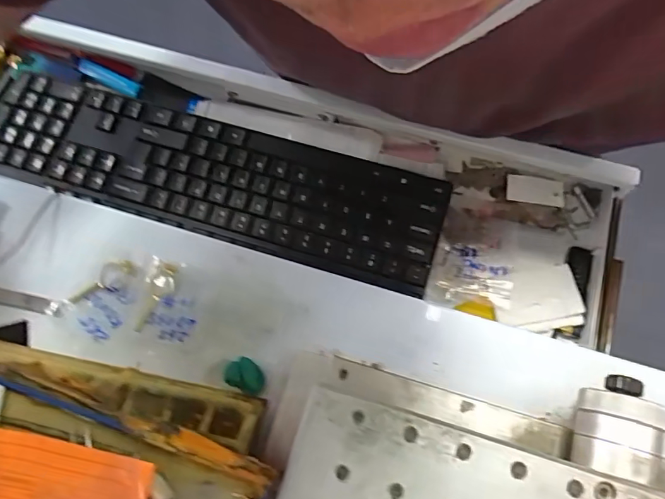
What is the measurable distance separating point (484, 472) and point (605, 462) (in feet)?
0.204

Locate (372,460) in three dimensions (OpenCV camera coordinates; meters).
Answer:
(0.018, 0.096, 0.213)

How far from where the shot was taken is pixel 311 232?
1.293ft

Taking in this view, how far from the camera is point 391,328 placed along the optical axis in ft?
1.046

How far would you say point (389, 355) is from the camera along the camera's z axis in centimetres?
31.3

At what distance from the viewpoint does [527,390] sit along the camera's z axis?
0.995 feet

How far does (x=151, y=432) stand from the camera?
9.62 inches

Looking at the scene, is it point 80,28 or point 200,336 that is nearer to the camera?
point 200,336

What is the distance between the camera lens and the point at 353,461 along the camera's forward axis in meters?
0.213

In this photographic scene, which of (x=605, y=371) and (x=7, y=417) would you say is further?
(x=605, y=371)

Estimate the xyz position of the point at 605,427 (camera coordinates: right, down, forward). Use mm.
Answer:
(132, 86, 223)

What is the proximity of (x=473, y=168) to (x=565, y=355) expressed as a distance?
0.197m

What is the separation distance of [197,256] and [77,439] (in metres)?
0.135

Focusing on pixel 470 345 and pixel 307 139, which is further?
pixel 307 139

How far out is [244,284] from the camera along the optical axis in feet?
1.099

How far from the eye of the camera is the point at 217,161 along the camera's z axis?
1.376 feet

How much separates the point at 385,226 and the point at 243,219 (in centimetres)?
11.9

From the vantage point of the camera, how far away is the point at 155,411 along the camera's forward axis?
29.0 cm

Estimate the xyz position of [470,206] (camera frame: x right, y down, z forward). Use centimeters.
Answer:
(12.7, -4.0, 42.7)

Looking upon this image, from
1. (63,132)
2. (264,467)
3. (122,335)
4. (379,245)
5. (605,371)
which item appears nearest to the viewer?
(264,467)

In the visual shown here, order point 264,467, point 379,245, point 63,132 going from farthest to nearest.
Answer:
1. point 63,132
2. point 379,245
3. point 264,467

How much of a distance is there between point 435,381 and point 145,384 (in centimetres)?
18.5

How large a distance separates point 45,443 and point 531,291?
1.135ft
